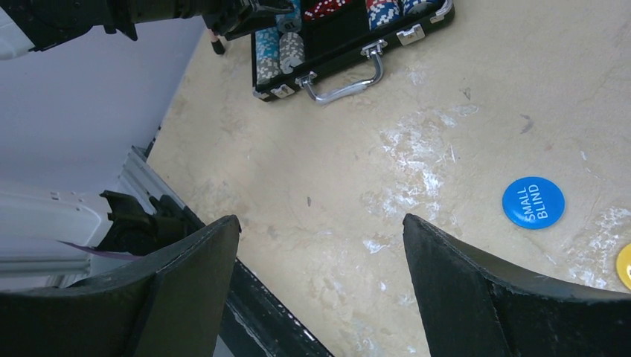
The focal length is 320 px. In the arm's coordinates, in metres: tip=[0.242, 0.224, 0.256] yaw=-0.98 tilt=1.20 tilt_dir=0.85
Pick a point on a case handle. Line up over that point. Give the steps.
Case handle: at (373, 50)
Going straight down, the gripper lands at: (444, 266)
Gap right in the image ~ -0.042 m
Gap up in the image ~ 0.257 m
Image right, in the arm's axes = (cos(yaw), sin(yaw)) = (cos(-0.98), sin(-0.98)) = (0.557, -0.830)
Image up, in the arm's axes = (-sin(yaw), cos(yaw)) = (0.830, 0.557)
Move = gap right * image right + gap up * image up = -0.042 * (0.557, -0.830) + 0.257 * (0.830, 0.557) = (0.190, 0.178) m
New position = tip + move = (0.242, 0.224) + (0.190, 0.178) = (0.432, 0.402) m
Distance to move = sqrt(0.190**2 + 0.178**2) = 0.260 m
Already lined up (within 0.02 m)? 0.260 >= 0.02, so no
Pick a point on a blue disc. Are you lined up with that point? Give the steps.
Blue disc: at (533, 200)
Going straight down, the gripper lands at: (444, 266)
Gap right in the image ~ 0.090 m
Gap up in the image ~ 0.057 m
Image right, in the arm's axes = (cos(yaw), sin(yaw)) = (cos(-0.98), sin(-0.98)) = (0.557, -0.830)
Image up, in the arm's axes = (-sin(yaw), cos(yaw)) = (0.830, 0.557)
Move = gap right * image right + gap up * image up = 0.090 * (0.557, -0.830) + 0.057 * (0.830, 0.557) = (0.097, -0.043) m
New position = tip + move = (0.242, 0.224) + (0.097, -0.043) = (0.339, 0.181) m
Distance to move = sqrt(0.097**2 + (-0.043)**2) = 0.106 m
Lined up (within 0.02 m)? 0.106 >= 0.02, so no
